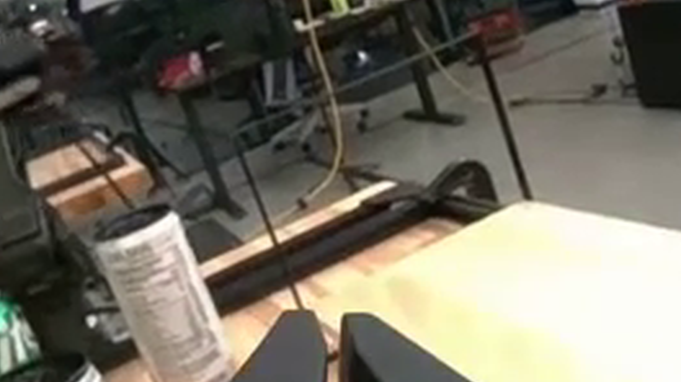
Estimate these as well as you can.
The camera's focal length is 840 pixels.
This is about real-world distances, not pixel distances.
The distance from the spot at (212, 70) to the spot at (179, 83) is 6.6 in.
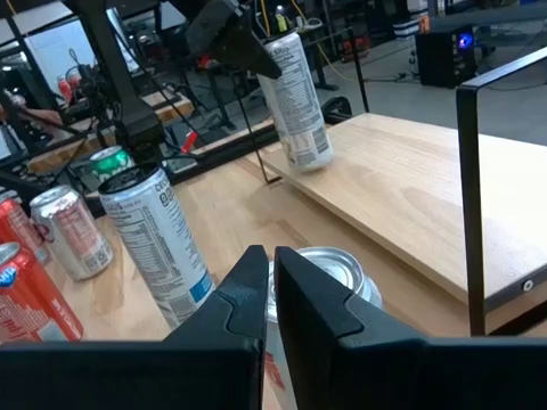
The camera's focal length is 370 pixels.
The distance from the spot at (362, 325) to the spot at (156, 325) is 15.0 in.
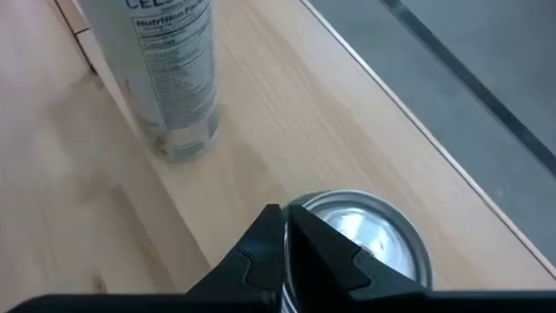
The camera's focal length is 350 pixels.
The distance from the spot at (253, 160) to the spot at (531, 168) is 56.6 in.
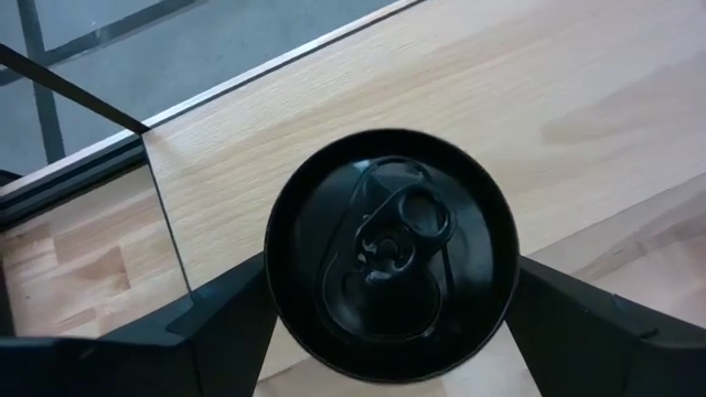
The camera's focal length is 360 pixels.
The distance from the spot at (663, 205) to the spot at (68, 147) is 62.9 in.
